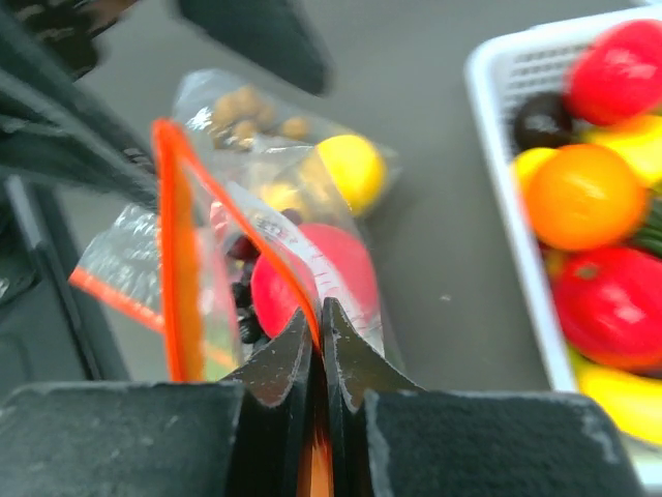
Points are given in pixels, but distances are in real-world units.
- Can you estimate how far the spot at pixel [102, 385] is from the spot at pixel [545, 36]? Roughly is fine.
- About 420 millimeters apart.
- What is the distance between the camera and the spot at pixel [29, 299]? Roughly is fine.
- Roughly 433 millimeters.
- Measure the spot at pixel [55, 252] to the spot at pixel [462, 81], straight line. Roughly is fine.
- It's about 502 millimeters.
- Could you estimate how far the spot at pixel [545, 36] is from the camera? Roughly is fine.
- Roughly 345 millimeters.
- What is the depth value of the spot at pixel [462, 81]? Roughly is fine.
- 460 millimeters or so.
